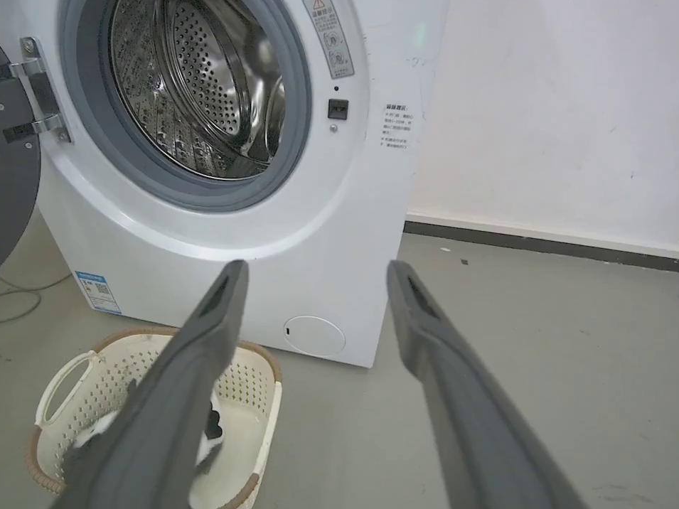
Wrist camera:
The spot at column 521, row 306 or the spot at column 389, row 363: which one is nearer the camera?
the spot at column 389, row 363

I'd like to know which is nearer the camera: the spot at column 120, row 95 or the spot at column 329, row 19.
the spot at column 329, row 19

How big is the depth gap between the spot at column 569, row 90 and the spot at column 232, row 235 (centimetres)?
approximately 24.4cm

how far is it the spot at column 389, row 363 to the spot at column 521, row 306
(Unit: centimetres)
approximately 37.6cm

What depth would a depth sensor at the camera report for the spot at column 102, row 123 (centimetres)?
approximately 46.7cm

